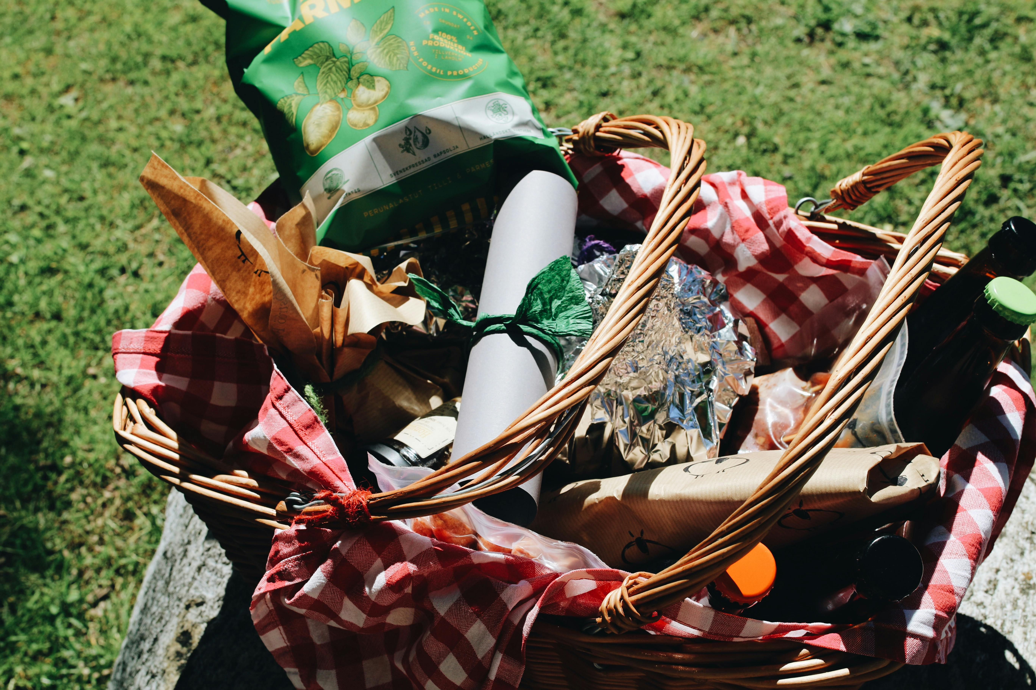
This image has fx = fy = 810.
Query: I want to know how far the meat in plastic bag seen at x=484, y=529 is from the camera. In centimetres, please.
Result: 48.4 centimetres or so.
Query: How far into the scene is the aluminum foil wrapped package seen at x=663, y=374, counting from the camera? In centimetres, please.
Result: Roughly 56.1 centimetres.
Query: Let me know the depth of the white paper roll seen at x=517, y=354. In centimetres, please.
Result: It's roughly 52.5 centimetres from the lens.
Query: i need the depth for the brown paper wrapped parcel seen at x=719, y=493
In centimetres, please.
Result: It's roughly 47.3 centimetres from the lens.
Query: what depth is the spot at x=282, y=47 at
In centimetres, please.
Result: 59.3 centimetres or so.
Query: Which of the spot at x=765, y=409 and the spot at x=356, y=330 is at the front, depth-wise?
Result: The spot at x=356, y=330 is nearer the lens.
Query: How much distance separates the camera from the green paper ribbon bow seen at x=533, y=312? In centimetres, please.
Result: Somewhere near 52.5 centimetres.
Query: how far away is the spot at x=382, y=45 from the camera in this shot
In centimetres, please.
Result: Approximately 59.2 centimetres.
